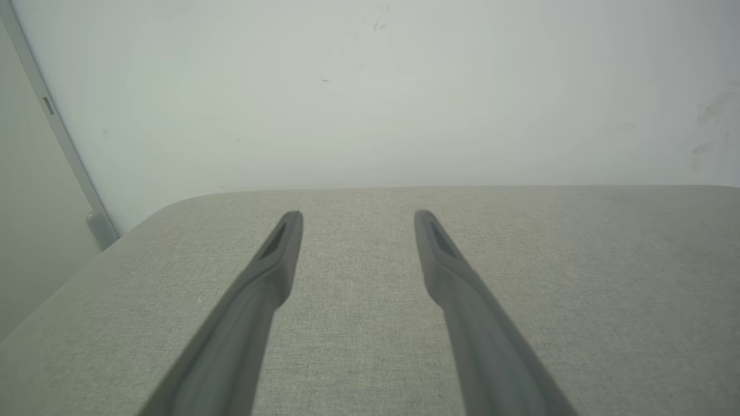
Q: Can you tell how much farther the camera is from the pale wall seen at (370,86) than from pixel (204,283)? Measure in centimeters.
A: 28
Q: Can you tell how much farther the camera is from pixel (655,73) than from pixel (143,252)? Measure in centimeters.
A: 19
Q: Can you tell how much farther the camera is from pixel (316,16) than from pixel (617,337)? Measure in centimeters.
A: 30
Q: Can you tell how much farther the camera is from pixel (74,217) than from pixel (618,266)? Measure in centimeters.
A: 37
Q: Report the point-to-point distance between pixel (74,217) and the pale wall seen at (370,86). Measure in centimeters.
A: 78
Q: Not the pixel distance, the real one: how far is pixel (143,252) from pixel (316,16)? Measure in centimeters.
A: 48
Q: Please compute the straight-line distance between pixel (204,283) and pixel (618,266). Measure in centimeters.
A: 43
